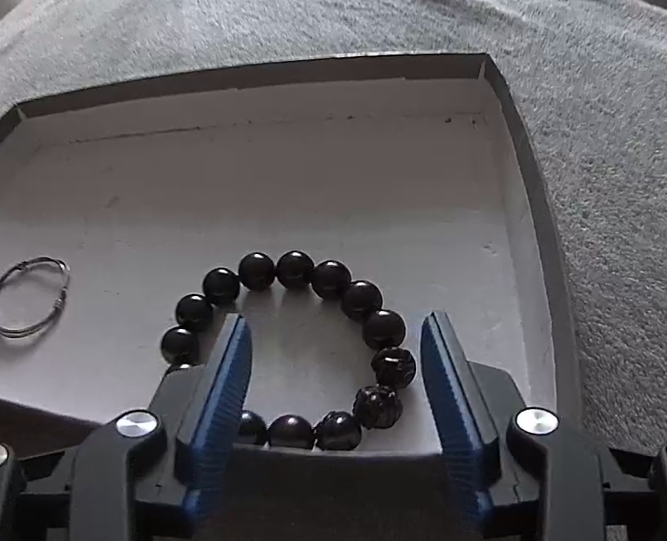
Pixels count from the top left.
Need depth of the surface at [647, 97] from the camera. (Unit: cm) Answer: The depth is 23.1 cm.
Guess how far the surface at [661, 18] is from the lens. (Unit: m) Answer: Roughly 0.285 m.
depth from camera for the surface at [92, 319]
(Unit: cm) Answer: Somewhere near 19.7 cm.
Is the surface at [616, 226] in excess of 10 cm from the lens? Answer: Yes
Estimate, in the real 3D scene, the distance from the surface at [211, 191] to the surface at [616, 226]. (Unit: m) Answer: Looks like 0.184 m.
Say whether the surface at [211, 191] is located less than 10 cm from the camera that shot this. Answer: No
